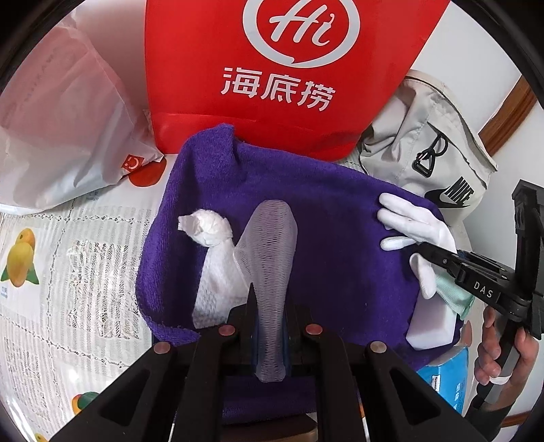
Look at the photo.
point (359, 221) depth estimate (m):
0.217
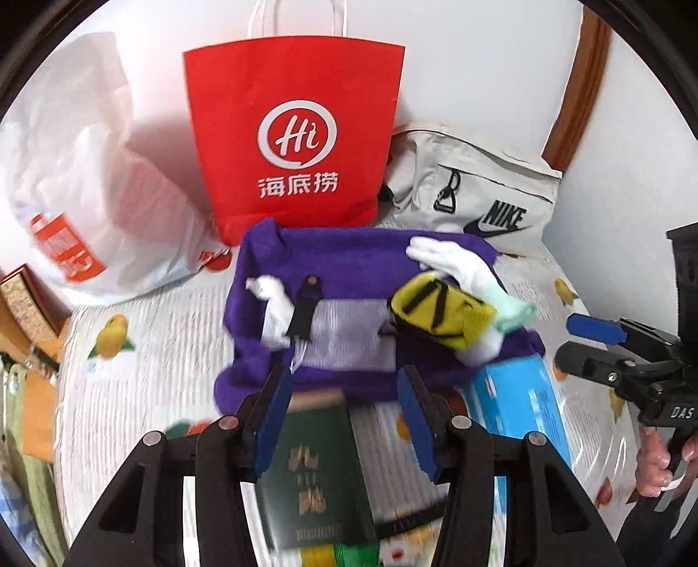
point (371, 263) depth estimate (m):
0.351
